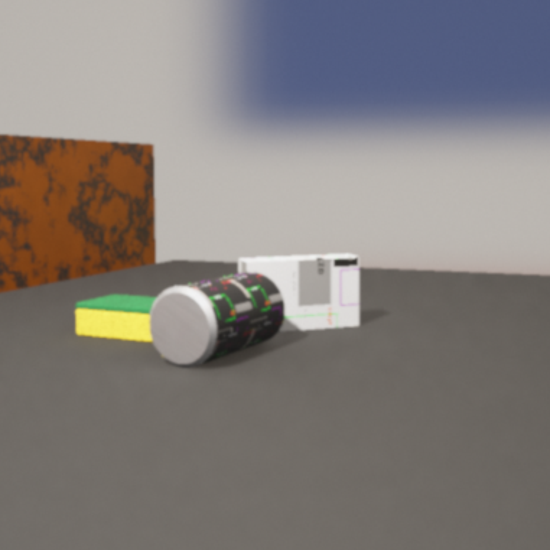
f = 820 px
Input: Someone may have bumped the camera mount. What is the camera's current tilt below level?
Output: approximately 7°
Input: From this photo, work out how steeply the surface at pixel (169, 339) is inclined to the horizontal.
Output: approximately 90°
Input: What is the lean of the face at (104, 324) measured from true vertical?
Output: approximately 0°
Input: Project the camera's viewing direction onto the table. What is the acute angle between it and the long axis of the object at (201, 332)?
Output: approximately 29°
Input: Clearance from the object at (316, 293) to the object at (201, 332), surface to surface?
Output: approximately 2.6 cm
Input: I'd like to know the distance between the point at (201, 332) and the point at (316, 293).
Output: approximately 20.4 cm
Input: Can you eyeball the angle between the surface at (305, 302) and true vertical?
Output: approximately 0°
